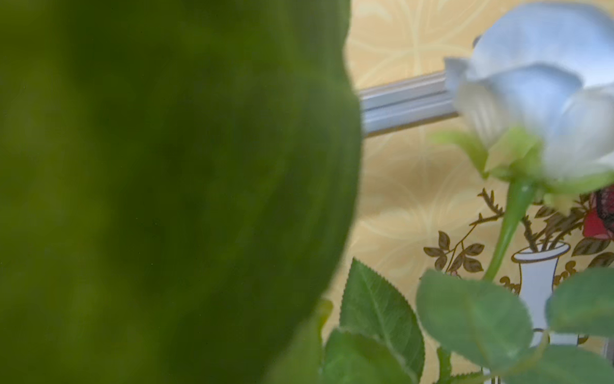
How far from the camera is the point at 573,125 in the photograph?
0.353ft

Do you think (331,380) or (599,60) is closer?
(331,380)

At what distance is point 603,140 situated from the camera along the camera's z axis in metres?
0.11

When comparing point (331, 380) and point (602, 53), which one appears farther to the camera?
point (602, 53)

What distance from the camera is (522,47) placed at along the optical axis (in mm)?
111

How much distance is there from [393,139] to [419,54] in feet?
0.25

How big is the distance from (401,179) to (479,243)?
0.12m

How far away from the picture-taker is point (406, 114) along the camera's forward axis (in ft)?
1.02

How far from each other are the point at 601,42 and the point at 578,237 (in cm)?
38.6

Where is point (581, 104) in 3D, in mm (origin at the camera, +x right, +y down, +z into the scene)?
(82, -25, 104)

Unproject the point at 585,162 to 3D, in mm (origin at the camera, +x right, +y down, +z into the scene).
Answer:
(89, -9, 111)

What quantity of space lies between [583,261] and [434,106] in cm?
27.5

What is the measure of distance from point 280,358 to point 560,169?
11.1 centimetres

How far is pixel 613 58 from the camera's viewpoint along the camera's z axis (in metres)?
0.10

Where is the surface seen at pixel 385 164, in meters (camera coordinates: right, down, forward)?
(0.080, -0.027, 0.353)

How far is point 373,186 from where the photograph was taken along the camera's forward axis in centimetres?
36.2

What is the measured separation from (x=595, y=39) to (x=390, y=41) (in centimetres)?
22.4

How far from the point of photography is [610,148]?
10.6 centimetres

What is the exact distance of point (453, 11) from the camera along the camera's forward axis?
11.77 inches

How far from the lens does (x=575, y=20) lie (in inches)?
4.05
